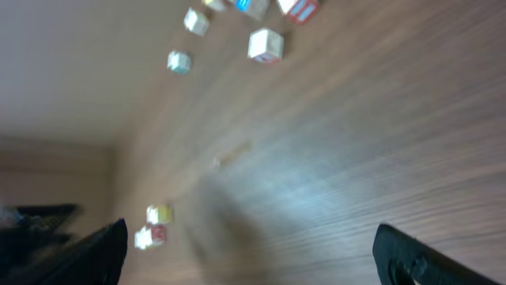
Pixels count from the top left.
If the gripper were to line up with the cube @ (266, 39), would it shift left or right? right
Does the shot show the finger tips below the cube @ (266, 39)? yes
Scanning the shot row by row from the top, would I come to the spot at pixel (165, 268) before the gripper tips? no
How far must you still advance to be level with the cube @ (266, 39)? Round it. ~11 in
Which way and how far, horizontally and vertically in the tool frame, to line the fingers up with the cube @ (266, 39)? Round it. right: 1 in, up: 2 in
